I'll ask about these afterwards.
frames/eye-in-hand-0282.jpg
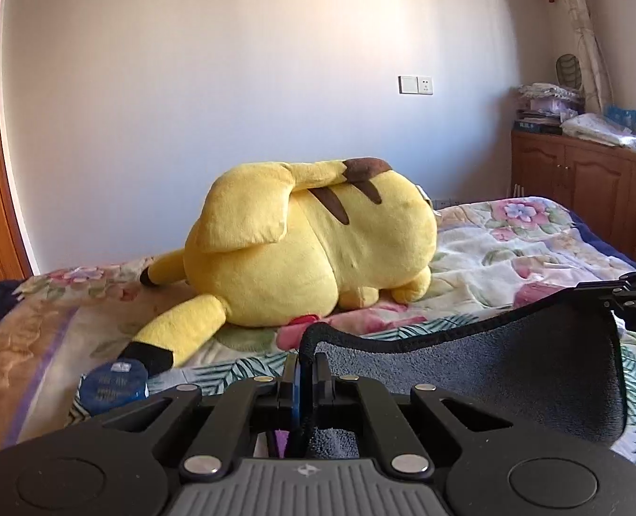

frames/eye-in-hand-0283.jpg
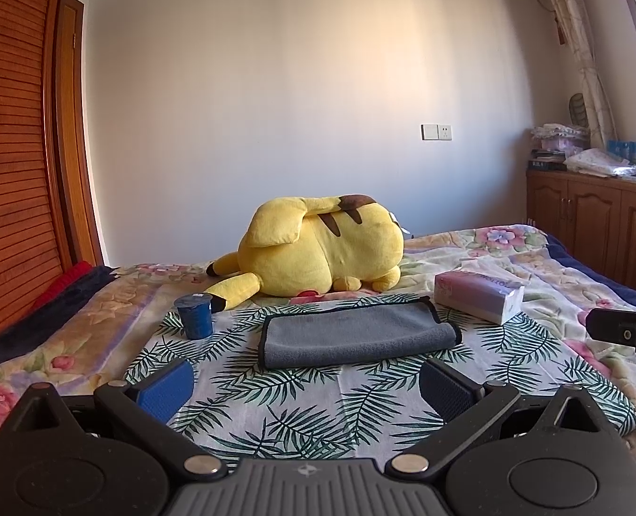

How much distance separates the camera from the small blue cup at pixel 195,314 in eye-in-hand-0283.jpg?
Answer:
I'd estimate 54.7 centimetres.
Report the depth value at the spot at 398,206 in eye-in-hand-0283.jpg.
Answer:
That's 179.2 centimetres.
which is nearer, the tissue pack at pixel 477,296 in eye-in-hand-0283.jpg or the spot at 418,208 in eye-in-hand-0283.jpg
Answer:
Looks like the tissue pack at pixel 477,296 in eye-in-hand-0283.jpg.
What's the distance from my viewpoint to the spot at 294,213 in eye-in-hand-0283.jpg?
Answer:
76.1 centimetres or so.
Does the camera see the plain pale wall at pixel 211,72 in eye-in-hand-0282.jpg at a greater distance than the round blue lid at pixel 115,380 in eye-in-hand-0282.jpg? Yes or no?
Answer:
yes
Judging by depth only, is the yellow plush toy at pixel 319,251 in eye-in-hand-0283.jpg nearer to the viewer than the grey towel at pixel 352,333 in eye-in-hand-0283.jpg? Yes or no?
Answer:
no
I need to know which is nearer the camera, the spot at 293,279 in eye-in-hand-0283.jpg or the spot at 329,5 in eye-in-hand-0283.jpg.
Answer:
Going with the spot at 293,279 in eye-in-hand-0283.jpg.
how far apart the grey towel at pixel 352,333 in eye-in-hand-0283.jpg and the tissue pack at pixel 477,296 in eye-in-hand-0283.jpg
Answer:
Roughly 22.6 centimetres.
